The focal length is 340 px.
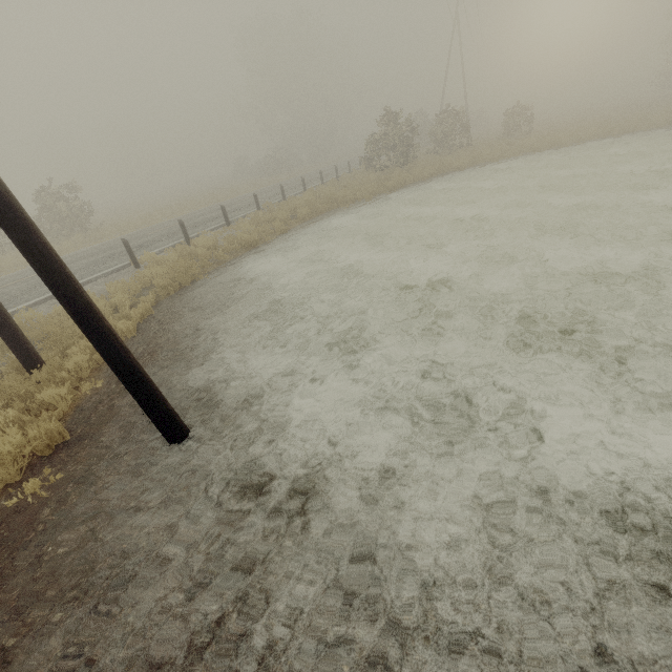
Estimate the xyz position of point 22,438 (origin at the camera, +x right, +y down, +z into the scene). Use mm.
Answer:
(-3848, 1257, 4125)

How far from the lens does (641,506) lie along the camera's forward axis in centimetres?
283

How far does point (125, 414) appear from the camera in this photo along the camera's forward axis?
5.00m

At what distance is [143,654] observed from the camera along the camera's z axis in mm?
2469

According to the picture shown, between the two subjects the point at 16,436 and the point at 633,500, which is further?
the point at 16,436

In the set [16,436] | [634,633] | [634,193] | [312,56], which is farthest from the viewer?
[312,56]

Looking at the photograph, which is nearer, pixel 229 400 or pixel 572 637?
pixel 572 637

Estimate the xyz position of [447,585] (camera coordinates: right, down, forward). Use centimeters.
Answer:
(85, 190, 256)

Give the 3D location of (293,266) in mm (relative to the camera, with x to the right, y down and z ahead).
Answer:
(-1258, -2065, 9938)

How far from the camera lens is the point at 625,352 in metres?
4.49

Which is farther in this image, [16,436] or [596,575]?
[16,436]

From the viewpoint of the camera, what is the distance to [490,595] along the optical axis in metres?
2.46

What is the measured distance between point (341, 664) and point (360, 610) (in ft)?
1.07

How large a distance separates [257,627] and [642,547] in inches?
118

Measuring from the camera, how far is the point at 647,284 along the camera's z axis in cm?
587

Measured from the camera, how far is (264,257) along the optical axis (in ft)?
36.9

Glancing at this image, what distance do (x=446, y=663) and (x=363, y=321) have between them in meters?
4.80

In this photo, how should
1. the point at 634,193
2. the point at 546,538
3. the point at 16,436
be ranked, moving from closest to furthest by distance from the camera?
the point at 546,538
the point at 16,436
the point at 634,193

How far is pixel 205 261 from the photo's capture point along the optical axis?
10984 millimetres

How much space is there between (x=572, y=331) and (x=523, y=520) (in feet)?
11.1

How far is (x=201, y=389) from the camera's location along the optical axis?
5270 millimetres
